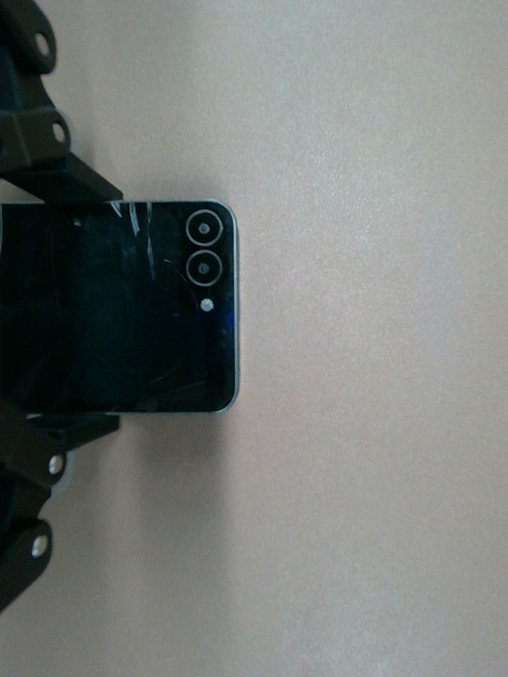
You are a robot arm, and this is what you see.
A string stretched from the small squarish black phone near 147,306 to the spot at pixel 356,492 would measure 10.1cm.
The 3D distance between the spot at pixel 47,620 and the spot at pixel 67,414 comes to 8.1cm.
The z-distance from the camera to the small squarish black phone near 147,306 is 14.1cm.
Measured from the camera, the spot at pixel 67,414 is 14.1cm away.
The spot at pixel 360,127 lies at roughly 15.0cm from the camera.
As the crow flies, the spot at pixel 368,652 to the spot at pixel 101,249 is 17.5cm.
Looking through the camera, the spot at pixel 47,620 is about 15.2cm away.
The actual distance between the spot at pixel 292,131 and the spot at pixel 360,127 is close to 2.5cm.
